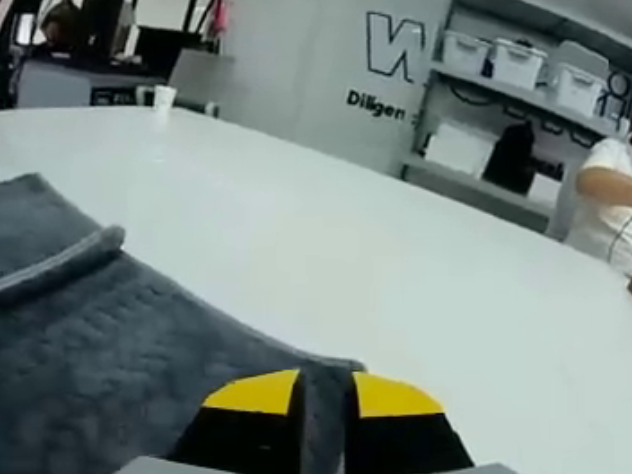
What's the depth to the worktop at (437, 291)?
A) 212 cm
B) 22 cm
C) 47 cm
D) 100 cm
C) 47 cm
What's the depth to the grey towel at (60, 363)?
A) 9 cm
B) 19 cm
B) 19 cm
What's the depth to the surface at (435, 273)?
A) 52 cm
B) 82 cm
A) 52 cm
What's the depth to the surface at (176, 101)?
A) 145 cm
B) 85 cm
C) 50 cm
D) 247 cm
D) 247 cm
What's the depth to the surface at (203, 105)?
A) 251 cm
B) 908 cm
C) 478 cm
A) 251 cm
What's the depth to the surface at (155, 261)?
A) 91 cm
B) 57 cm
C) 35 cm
C) 35 cm
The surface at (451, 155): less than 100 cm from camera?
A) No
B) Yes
A) No
